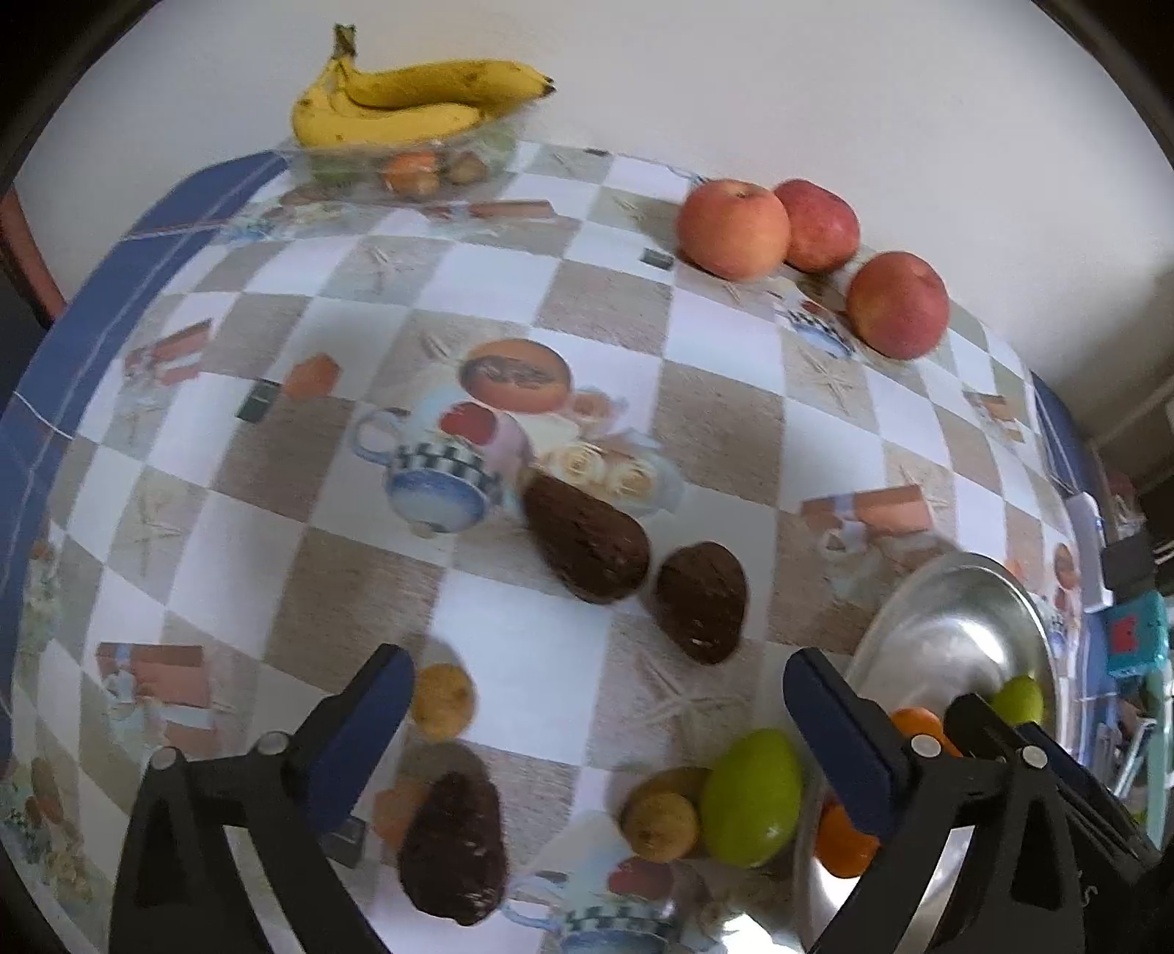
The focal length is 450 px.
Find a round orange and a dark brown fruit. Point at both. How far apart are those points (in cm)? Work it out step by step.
Round orange: pixel (845, 849), depth ~ 11.7 cm
Dark brown fruit: pixel (588, 544), depth ~ 14.6 cm
Difference across the image ~ 15.4 cm
Depth difference = 14.6 - 11.7 = 2.9 cm
Total distance = sqrt(difference across the image**2 + depth difference**2) = sqrt(15.4**2 + 2.9**2) = 15.7 cm
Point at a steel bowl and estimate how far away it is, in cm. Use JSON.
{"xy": [960, 627], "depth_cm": 18.2}
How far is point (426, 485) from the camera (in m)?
0.172
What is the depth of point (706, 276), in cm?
24.4
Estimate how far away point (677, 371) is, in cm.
20.4
